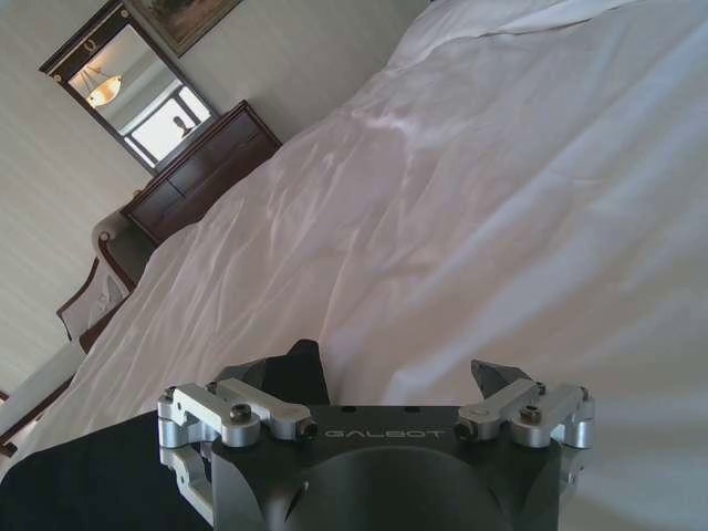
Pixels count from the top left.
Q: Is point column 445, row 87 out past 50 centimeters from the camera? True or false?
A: true
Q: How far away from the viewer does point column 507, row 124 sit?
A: 44 centimeters
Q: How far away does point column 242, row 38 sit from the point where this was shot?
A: 317 centimeters
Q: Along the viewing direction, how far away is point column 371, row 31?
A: 330 centimeters
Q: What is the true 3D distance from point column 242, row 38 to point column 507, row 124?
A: 329 centimeters
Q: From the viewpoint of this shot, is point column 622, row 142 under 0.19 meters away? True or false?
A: false
